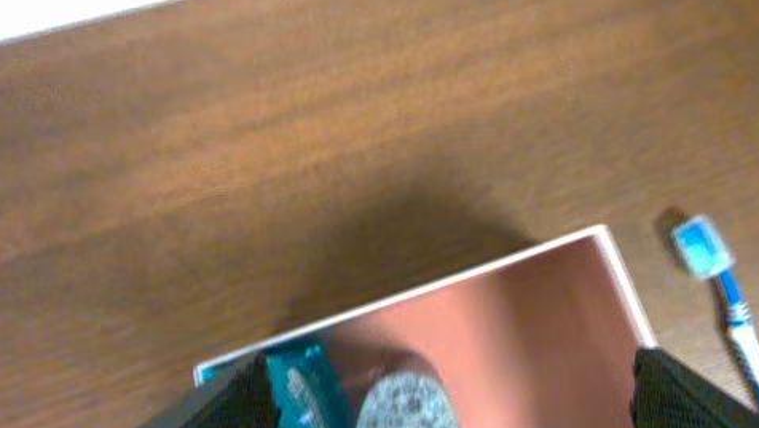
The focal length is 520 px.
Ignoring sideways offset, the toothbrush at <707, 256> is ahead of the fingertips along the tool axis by 21 centimetres.
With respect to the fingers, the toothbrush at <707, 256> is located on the right.
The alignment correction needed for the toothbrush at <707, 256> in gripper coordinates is 16 centimetres right and 11 centimetres down.
